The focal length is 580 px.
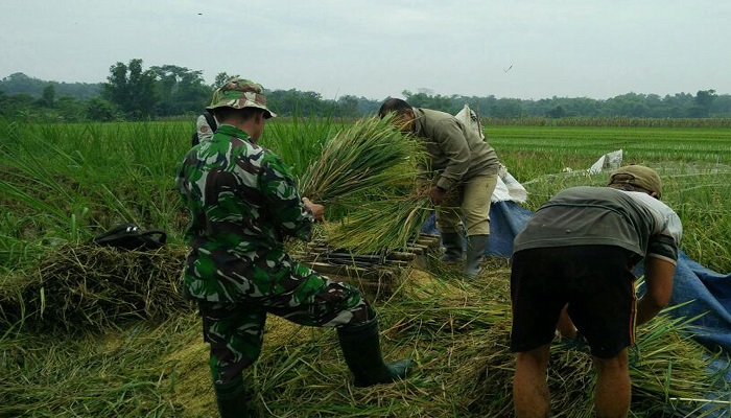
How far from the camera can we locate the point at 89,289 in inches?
142

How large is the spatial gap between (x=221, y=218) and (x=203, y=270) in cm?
22

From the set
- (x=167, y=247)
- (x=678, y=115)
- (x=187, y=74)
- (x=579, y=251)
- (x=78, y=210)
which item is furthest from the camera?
(x=678, y=115)

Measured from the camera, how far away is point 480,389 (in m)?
2.49

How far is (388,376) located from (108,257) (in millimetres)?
2092

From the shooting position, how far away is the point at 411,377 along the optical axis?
107 inches

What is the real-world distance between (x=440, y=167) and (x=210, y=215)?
2496mm

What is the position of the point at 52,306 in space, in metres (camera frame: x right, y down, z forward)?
(-1.91, 0.60, 3.54)

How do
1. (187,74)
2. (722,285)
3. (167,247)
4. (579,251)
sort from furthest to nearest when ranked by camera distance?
(187,74) > (167,247) > (722,285) > (579,251)

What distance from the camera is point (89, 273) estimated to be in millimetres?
3604

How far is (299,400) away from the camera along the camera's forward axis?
2.65 metres

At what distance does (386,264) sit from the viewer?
355cm

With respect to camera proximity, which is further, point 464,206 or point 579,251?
point 464,206

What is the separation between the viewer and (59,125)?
26.2 ft

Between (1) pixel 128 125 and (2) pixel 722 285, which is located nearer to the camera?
(2) pixel 722 285

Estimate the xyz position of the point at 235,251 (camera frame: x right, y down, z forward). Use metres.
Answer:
(-0.50, 0.16, 2.25)

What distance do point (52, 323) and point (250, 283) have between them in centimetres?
200

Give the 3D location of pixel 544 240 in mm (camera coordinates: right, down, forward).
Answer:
(622, 111, 2014)

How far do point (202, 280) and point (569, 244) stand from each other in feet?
4.53

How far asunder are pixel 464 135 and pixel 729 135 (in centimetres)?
2441

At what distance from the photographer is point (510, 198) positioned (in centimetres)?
546

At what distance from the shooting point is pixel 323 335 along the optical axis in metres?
3.07

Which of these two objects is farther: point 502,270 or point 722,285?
point 502,270
